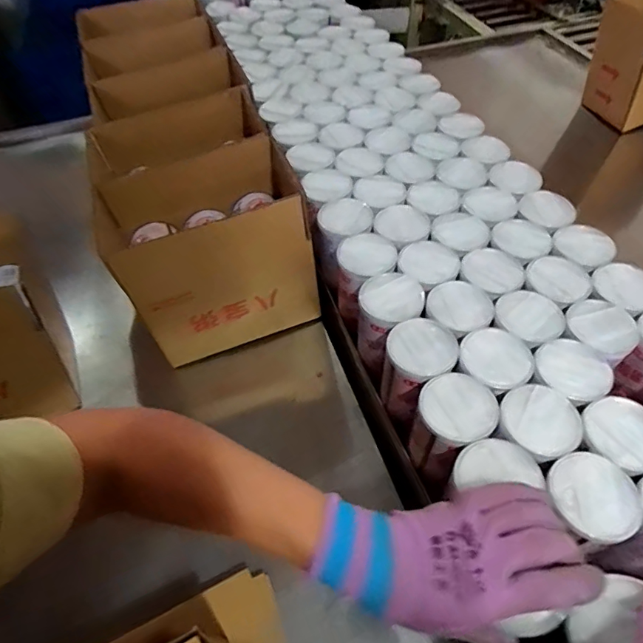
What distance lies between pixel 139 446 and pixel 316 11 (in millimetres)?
891

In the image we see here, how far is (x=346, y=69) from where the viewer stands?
757mm

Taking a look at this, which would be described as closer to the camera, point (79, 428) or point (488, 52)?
point (79, 428)

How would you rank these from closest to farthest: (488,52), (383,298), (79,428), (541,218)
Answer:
(79,428) < (383,298) < (541,218) < (488,52)

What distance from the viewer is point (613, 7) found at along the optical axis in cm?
79.1

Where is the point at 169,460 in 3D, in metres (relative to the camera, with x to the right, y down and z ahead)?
(-0.099, 0.090, 0.310)

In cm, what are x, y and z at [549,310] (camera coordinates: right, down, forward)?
(22.2, -1.1, 46.2)

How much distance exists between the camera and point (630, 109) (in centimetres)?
83.8

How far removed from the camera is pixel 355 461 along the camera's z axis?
1.685 ft

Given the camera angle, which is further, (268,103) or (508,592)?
(268,103)

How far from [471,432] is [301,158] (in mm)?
405

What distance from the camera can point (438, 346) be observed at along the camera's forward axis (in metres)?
0.432

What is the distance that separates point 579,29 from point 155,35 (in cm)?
131.9

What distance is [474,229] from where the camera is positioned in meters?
0.533

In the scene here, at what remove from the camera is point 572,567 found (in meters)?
0.290

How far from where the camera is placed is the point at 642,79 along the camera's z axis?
0.799m

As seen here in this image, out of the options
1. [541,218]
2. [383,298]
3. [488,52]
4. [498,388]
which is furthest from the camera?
[488,52]

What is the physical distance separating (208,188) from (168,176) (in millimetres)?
50

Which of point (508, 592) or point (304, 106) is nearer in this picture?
point (508, 592)

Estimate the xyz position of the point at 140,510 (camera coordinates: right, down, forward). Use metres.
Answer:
(-0.120, 0.125, 0.314)

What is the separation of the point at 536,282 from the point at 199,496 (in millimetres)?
380

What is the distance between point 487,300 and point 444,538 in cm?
25.1

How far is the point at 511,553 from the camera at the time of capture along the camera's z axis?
290mm
